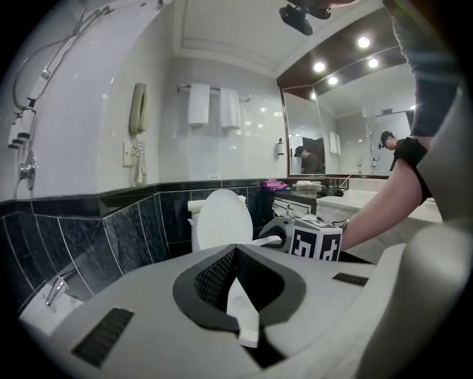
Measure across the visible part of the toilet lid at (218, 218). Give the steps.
True size ≈ 32.2 cm
Edges: (198, 221), (249, 214)
Apparent size = √((249 - 198)² + (221 - 214)²) = 51 px
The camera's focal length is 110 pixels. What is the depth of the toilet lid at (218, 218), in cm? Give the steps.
Distance from the camera = focal length · true size / apparent size = 110 · 32.2 / 51 = 69.5 cm
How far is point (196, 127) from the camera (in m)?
0.753
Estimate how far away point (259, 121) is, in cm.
93.7
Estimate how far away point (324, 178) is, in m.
0.933
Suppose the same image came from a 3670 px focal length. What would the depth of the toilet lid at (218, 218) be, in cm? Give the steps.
Distance from the camera = focal length · true size / apparent size = 3670 · 32.2 / 51 = 2317.1 cm
